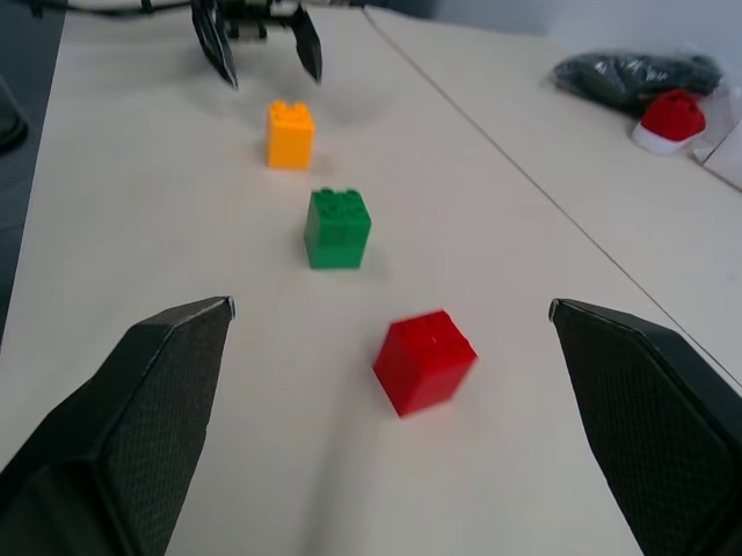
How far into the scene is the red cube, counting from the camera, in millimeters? Approx. 197 millimeters.
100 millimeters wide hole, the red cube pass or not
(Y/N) Y.
